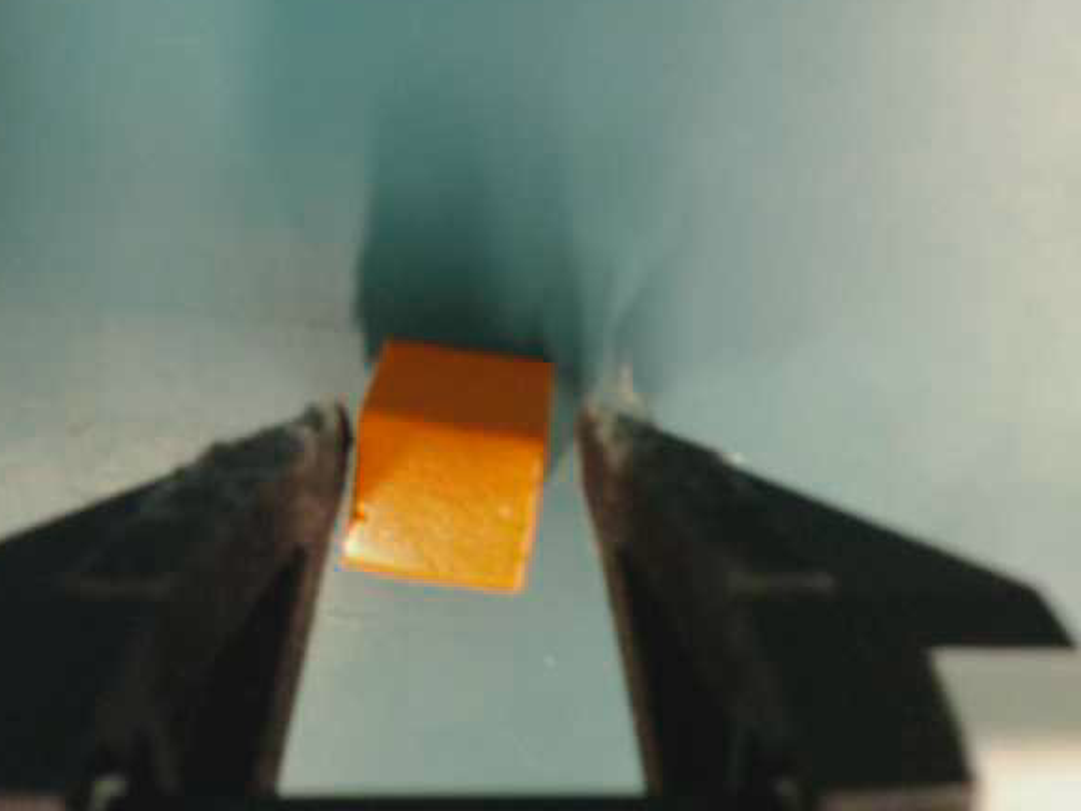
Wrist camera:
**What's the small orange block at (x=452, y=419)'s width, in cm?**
I'd say 2.3 centimeters.

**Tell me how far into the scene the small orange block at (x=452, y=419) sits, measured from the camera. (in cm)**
Its depth is about 15.2 centimeters.

